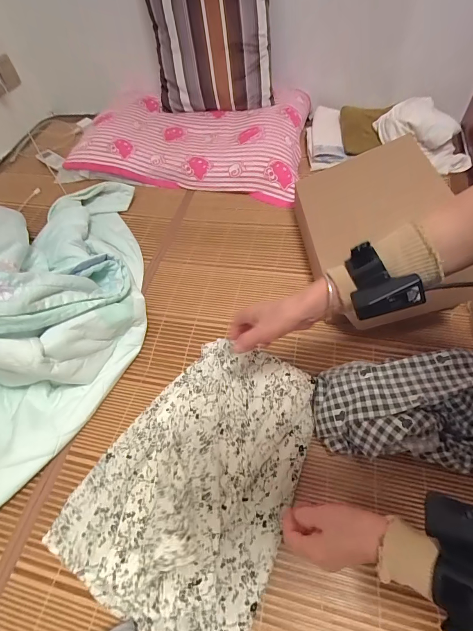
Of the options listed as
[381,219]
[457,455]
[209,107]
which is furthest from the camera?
[209,107]

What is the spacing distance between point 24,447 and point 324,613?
0.50 metres

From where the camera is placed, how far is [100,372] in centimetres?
63.1

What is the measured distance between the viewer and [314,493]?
19.45 inches

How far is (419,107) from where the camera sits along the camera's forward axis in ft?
3.03

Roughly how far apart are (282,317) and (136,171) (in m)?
0.77

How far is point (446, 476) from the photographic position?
49.0 cm

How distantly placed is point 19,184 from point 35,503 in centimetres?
91.9

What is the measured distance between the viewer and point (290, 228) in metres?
0.83

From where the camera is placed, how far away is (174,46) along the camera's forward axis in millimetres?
905

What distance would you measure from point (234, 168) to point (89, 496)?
82.7cm

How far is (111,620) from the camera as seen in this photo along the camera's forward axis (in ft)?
1.39

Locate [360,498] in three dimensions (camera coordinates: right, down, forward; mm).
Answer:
(182, 271, 483)

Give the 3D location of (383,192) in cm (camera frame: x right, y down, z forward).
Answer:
(37.1, -31.1, 83.6)

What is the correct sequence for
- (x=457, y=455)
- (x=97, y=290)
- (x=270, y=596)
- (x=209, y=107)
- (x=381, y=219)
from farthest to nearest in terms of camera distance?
(x=209, y=107), (x=381, y=219), (x=97, y=290), (x=457, y=455), (x=270, y=596)

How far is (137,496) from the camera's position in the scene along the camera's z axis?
47.1 cm

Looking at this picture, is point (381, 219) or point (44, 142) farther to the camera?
point (44, 142)

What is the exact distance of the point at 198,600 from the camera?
398mm

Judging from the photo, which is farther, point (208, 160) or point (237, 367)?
point (208, 160)

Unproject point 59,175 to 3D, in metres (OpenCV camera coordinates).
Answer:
(-0.530, -0.418, 0.980)

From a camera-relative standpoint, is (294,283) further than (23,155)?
No

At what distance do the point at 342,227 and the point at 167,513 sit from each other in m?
0.79

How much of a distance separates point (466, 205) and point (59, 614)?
705 mm
